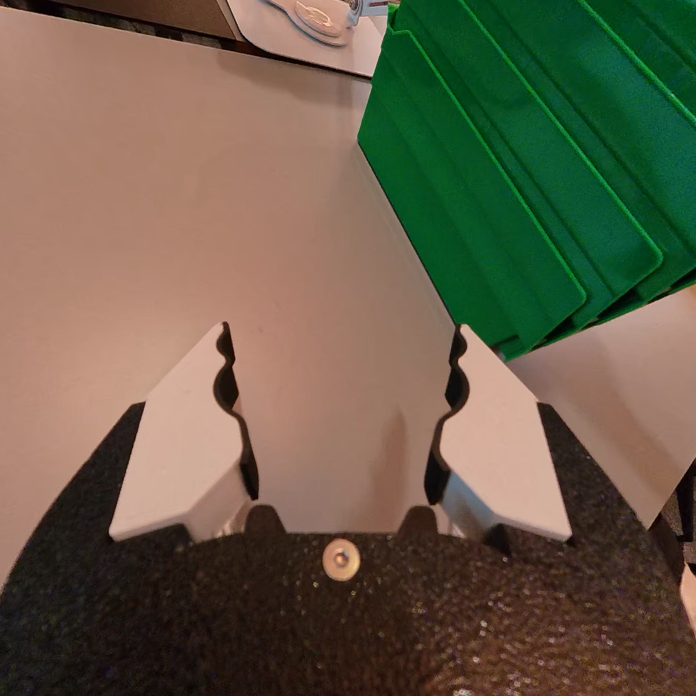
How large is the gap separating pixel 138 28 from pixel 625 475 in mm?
616

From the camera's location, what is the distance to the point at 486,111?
206 millimetres

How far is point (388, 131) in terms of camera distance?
0.289 metres

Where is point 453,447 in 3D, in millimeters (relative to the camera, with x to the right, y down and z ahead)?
(26, 24, 74)

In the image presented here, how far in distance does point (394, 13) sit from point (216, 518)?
36.5 centimetres

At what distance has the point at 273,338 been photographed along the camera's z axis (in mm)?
206

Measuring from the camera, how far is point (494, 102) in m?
0.201

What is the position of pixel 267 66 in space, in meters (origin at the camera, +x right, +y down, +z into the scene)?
(-0.087, -0.302, 0.328)

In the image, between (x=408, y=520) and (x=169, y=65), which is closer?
(x=408, y=520)

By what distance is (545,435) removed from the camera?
78 mm

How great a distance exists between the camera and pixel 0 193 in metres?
0.177

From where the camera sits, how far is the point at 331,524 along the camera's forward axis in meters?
0.174

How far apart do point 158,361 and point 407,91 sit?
0.285m

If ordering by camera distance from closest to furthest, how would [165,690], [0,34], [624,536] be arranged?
1. [165,690]
2. [624,536]
3. [0,34]

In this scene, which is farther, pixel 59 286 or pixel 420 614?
pixel 59 286

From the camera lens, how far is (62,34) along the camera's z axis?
0.788 ft

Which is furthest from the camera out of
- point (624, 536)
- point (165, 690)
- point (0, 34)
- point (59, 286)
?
point (0, 34)

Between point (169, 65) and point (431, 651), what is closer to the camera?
point (431, 651)

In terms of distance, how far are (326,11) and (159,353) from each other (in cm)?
51.3

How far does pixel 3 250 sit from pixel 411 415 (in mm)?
266

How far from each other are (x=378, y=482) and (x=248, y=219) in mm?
216

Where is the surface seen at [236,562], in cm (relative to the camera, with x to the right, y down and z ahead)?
(-1.8, 3.5, 4.9)

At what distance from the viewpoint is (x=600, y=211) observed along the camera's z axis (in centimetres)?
16.6
